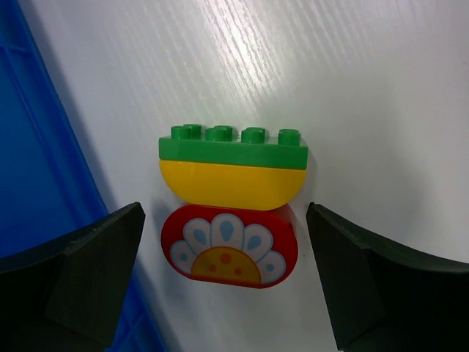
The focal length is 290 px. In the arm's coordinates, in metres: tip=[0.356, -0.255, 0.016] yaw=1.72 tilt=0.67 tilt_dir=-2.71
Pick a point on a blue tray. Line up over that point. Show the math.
Blue tray: pixel (49, 194)
Going straight down, the gripper lands at: (224, 212)
Offset right in the image ≈ -0.077 m
Offset up in the image ≈ 0.015 m
Image right, in the arm's axes = (cos(yaw), sin(yaw)) = (cos(1.72), sin(1.72)) = (-0.149, 0.989)
Image up, in the arm's axes = (-sin(yaw), cos(yaw)) = (-0.989, -0.149)
Move = offset right × image right + offset up × image up = -0.077 × (-0.149, 0.989) + 0.015 × (-0.989, -0.149) = (-0.003, -0.078) m
Target = tip + move = (0.356, -0.255) + (-0.003, -0.078) = (0.353, -0.333) m
Distance to move = √((-0.003)² + (-0.078)²) = 0.078 m
Lined up before the move (within 0.02 m)? 0.078 ≥ 0.02, so no
